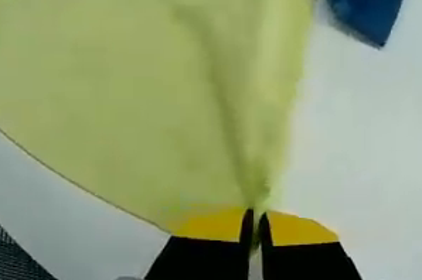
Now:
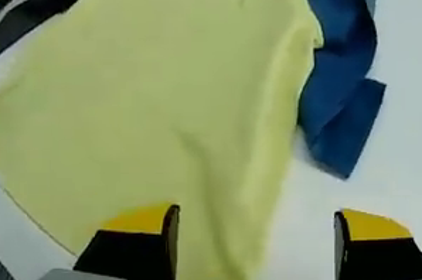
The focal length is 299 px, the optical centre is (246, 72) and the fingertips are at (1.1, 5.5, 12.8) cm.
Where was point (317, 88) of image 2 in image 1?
out of view
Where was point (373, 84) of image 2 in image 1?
out of view
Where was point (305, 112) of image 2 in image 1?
out of view
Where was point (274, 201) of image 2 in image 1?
[296, 76]
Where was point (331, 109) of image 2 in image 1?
out of view
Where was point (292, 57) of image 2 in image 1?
out of view
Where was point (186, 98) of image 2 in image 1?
out of view
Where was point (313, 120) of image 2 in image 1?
out of view
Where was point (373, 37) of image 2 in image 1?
out of view
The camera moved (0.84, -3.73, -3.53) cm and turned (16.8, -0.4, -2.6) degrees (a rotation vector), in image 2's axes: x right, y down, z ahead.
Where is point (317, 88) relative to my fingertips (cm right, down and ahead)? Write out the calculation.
In image 1: out of view, so can't triangulate
Depth by eye ≈ 23.5 cm
Right of the camera ≈ 5.8 cm
Down from the camera ≈ 1.3 cm
Offset = (right, down, depth) - fingertips = (5.8, 1.3, 23.5) - (1.1, 5.5, 12.8) = (4.7, -4.2, 10.7) cm
Would closing now pinch that exact spot? no
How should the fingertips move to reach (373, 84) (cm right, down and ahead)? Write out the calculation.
In image 1: out of view, so can't triangulate
Depth by eye ≈ 23.2 cm
Right of the camera ≈ 10.5 cm
Down from the camera ≈ 1.0 cm
Offset = (right, down, depth) - fingertips = (10.5, 1.0, 23.2) - (1.1, 5.5, 12.8) = (9.4, -4.5, 10.4) cm
Would closing now pinch that exact spot? no
